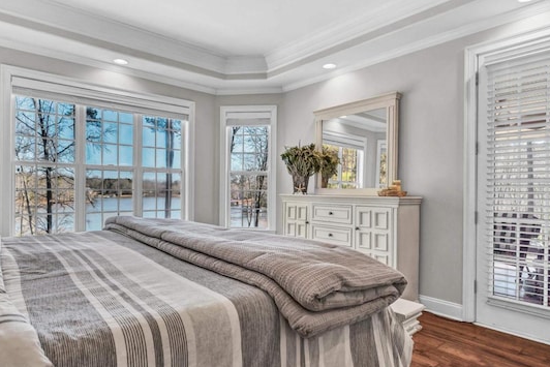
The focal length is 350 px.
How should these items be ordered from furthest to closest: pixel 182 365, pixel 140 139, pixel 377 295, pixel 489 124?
pixel 140 139 → pixel 489 124 → pixel 377 295 → pixel 182 365

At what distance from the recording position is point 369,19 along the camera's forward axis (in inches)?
132

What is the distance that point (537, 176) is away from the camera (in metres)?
2.70

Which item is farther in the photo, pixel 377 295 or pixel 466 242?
pixel 466 242

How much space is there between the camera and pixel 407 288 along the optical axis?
322 cm

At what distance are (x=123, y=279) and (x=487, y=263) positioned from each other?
289 centimetres

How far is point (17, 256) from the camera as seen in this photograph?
1523mm

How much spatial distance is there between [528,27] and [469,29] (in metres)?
0.42

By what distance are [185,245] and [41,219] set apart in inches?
114

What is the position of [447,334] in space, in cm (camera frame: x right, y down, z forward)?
(132, 117, 270)

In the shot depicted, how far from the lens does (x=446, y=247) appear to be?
3.15 m

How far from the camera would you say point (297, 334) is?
1044 millimetres

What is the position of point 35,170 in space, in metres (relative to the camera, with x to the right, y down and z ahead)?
(-2.52, -0.14, 3.56)

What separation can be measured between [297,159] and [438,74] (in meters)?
1.73

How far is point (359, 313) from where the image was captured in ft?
3.69

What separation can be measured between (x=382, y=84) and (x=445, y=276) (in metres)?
2.01

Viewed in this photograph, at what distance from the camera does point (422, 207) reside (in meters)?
3.35

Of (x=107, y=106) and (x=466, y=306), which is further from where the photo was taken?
(x=107, y=106)

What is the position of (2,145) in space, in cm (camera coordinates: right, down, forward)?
(-265, -37, 327)

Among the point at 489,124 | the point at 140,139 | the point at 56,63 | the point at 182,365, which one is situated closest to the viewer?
the point at 182,365

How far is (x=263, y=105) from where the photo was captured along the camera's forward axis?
16.0 feet

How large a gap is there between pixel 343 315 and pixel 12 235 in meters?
3.61

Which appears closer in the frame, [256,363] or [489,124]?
[256,363]
